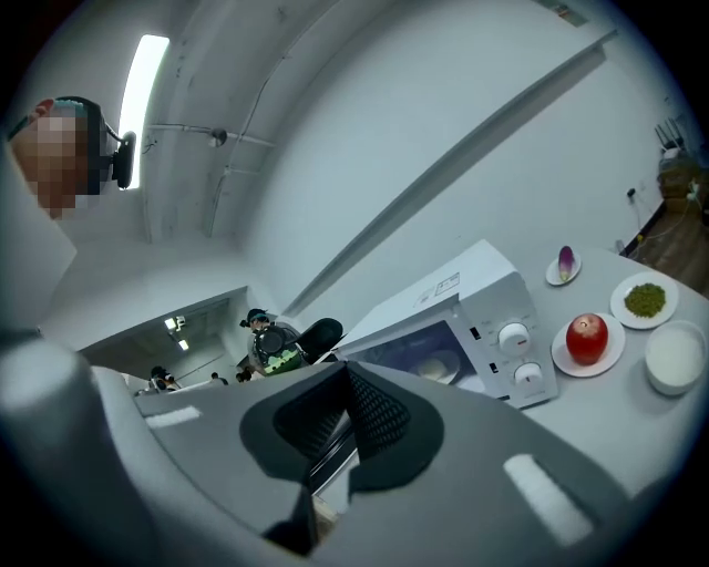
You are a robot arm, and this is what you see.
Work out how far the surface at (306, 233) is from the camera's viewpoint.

approx. 1.6 m

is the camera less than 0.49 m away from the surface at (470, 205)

no

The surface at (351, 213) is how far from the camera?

approx. 1.3 m

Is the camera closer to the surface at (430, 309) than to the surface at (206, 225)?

yes

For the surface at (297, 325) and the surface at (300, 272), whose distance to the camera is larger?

the surface at (297, 325)

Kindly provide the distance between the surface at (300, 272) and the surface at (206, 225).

approx. 1.9 m

